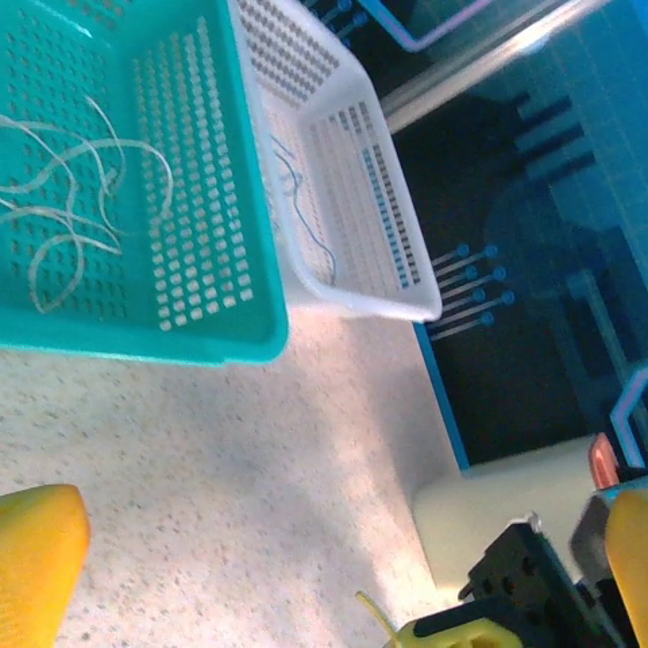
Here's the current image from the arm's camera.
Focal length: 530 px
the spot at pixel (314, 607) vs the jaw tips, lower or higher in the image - Lower
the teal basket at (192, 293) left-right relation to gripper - Left
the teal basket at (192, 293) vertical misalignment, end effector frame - Down by 0.076 m
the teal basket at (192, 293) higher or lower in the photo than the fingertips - Higher
